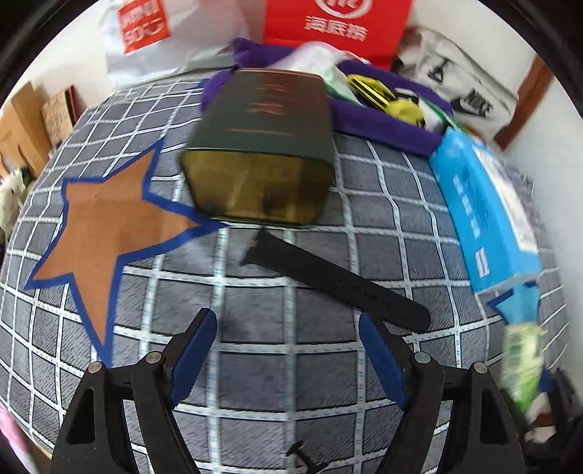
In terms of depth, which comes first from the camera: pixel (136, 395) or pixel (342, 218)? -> Pixel (136, 395).
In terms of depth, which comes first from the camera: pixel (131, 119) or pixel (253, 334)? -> Pixel (253, 334).
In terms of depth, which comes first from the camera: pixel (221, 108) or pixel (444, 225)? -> Pixel (221, 108).
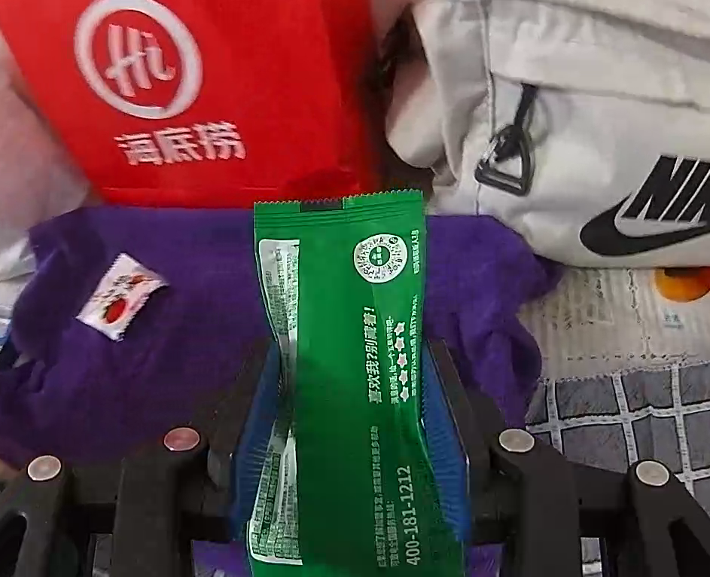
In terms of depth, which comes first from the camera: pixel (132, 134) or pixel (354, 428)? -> Pixel (354, 428).
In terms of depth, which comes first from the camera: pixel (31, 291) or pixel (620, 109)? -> Pixel (620, 109).
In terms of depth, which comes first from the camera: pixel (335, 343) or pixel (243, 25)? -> Pixel (335, 343).
